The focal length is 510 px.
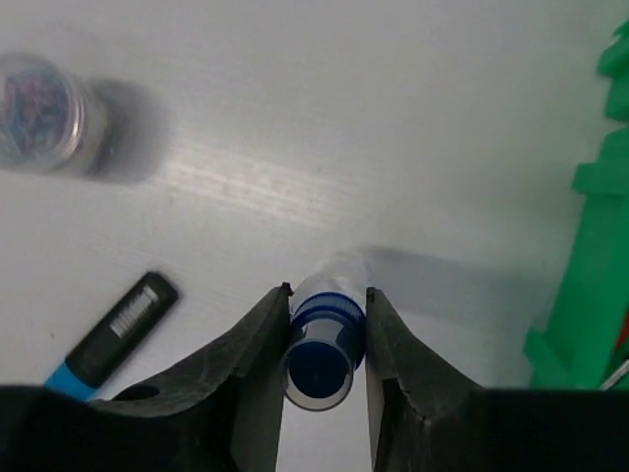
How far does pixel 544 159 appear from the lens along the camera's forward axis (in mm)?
263

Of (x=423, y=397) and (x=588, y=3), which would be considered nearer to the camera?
(x=423, y=397)

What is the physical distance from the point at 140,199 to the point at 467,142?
18.8 centimetres

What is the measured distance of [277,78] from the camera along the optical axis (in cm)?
28.4

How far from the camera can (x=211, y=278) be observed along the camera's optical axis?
297 millimetres

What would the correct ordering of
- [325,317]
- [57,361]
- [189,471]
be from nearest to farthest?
1. [189,471]
2. [325,317]
3. [57,361]

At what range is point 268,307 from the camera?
0.411 feet

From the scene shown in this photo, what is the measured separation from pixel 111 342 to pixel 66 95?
0.14 meters

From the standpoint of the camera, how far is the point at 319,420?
292 millimetres

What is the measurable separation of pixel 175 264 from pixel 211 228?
0.03 metres

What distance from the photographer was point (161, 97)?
295 millimetres

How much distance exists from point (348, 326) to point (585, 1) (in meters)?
0.24

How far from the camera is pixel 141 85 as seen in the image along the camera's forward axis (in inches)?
11.68

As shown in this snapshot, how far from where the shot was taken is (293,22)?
280 millimetres

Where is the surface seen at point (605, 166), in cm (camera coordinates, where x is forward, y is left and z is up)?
(22.2, -13.2, 3.2)

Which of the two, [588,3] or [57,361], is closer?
[588,3]

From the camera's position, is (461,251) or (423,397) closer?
(423,397)

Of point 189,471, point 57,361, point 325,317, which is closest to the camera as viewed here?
point 189,471

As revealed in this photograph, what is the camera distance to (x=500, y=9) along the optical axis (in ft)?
0.86

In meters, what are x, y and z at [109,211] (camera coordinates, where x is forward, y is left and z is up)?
(0.304, 0.120, 0.014)

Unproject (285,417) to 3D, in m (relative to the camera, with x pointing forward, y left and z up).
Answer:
(0.295, 0.017, -0.105)

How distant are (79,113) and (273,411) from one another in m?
0.20

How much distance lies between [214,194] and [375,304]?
18.7 centimetres
